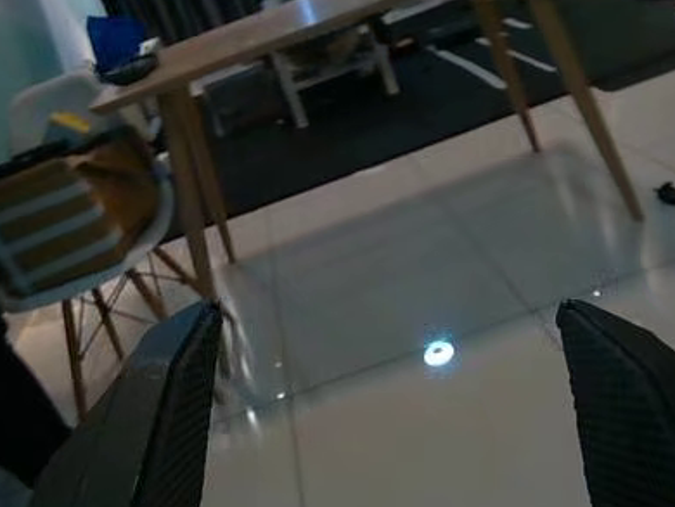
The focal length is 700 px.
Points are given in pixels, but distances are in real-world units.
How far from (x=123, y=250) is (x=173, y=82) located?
12.91 inches

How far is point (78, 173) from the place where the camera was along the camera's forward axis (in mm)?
1252

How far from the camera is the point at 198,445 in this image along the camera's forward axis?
0.307 feet

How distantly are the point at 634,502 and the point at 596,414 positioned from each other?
0.49 inches

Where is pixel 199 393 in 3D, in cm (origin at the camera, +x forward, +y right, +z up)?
(9.3, -1.8, -1.9)

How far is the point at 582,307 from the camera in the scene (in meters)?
0.111

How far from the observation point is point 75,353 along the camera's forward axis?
1.481 meters

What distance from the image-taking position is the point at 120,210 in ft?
4.416

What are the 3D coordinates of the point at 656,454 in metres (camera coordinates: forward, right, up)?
(0.080, 0.035, -0.022)

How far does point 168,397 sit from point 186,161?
1.417 m

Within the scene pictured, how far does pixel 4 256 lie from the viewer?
128.6cm

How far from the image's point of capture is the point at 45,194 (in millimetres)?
1249

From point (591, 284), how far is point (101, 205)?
0.976 metres

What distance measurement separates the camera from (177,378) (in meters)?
0.083

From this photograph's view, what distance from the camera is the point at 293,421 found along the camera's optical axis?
1.370 meters

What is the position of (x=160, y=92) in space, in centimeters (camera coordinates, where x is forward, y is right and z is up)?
(131.4, -33.6, 30.4)

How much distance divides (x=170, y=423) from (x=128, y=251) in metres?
1.303
